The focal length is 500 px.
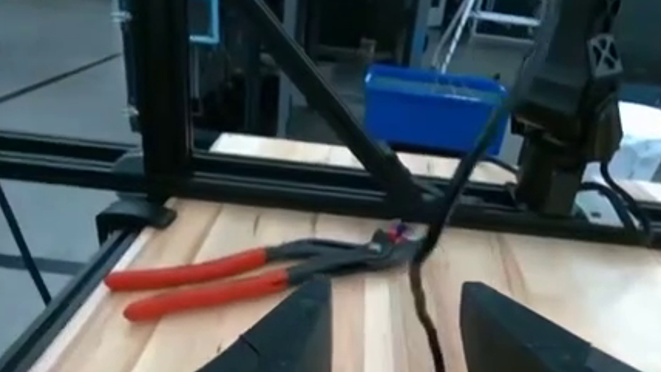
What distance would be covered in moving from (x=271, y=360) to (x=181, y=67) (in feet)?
1.29

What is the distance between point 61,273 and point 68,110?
1572mm

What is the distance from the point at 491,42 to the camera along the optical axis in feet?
15.65

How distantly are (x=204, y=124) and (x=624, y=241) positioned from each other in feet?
7.19

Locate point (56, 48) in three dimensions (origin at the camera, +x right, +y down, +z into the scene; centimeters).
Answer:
(-212.6, -106.2, 402.6)

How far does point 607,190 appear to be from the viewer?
433mm

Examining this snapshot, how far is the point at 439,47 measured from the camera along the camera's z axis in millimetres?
4210

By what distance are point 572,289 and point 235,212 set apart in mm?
293

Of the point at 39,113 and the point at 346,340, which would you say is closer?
the point at 346,340

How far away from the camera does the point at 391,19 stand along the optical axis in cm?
303.6

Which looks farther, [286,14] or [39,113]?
[39,113]

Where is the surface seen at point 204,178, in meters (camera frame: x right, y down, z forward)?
(-0.117, -0.007, 0.476)

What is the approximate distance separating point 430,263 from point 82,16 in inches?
226.23

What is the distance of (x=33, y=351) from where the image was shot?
0.938 feet

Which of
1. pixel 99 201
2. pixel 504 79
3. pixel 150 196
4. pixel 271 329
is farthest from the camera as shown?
pixel 504 79

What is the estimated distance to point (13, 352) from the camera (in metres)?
0.28

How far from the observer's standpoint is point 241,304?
33.7 cm

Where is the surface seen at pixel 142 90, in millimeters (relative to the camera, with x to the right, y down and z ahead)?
(-156, -79, 429)

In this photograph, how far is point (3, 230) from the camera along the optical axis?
68.40 inches

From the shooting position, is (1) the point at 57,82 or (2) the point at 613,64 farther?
(1) the point at 57,82

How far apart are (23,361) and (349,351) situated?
0.605 ft

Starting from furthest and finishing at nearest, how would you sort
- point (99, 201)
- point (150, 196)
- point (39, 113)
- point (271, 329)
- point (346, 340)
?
point (39, 113) > point (99, 201) > point (150, 196) > point (346, 340) > point (271, 329)

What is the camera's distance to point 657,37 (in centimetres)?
241.3
